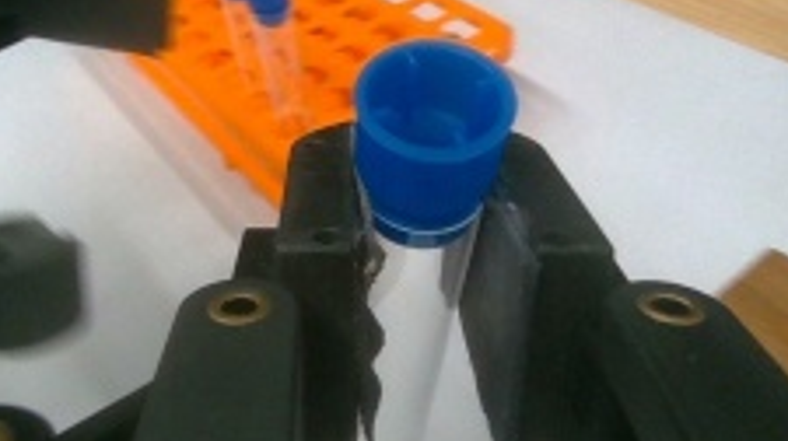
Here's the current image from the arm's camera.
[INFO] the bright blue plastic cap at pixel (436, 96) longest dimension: 2 cm
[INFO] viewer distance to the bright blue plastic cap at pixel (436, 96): 7 cm
